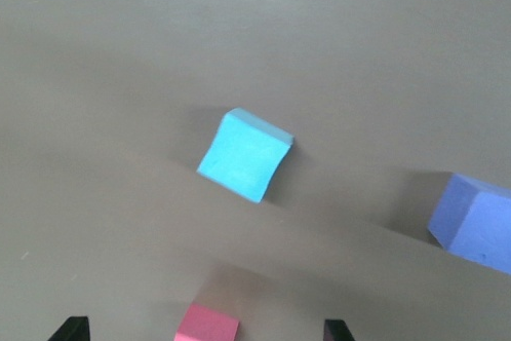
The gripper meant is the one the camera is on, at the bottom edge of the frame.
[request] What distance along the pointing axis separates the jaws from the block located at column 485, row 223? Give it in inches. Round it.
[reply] 6 inches
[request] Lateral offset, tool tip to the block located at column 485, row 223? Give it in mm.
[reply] 215 millimetres to the right
